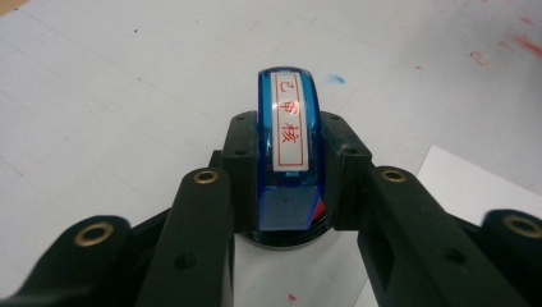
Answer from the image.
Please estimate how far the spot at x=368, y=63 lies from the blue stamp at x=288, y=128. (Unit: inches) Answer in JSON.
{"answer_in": 5.2}
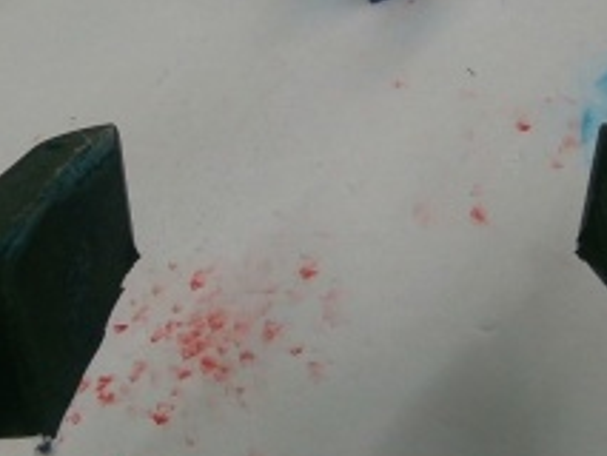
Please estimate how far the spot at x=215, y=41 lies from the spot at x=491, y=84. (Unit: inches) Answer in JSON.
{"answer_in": 4.2}
